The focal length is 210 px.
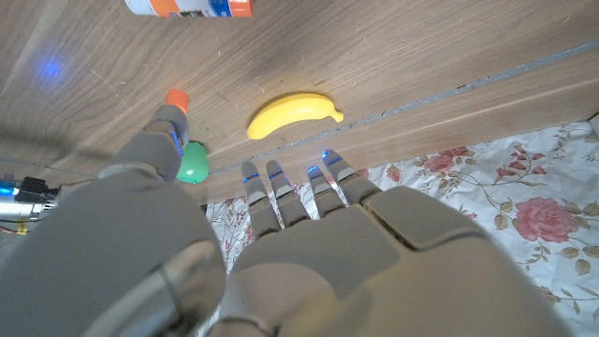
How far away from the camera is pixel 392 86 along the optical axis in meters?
0.30

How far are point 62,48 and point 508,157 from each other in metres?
0.77

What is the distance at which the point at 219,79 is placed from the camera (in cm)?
27.5

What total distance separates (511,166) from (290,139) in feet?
1.58

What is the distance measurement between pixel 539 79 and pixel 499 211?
0.24 metres

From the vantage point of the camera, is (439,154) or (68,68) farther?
(439,154)

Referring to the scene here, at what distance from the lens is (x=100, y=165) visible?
508mm

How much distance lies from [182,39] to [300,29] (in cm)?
12.7

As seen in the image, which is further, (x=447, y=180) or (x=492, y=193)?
(x=447, y=180)

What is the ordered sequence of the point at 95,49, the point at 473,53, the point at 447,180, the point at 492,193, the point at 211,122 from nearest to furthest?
the point at 95,49
the point at 473,53
the point at 211,122
the point at 492,193
the point at 447,180

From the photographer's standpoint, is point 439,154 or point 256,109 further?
point 439,154

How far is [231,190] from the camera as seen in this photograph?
76.9cm

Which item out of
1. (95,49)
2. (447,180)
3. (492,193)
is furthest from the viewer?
(447,180)

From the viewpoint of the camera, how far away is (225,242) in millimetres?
889

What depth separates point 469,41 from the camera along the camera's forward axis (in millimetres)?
243

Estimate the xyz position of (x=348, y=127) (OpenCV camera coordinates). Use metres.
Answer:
(0.104, -0.081, 0.405)

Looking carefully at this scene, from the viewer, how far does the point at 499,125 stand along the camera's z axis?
0.43 m

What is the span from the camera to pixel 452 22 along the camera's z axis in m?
0.22

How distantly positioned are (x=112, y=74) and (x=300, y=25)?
239mm

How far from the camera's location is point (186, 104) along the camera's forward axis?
29.7 cm

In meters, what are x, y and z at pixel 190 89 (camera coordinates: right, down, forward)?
(-0.145, -0.107, 0.290)

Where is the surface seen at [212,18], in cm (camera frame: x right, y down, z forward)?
(-8.0, -13.9, 20.4)

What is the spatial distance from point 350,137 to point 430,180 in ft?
0.83
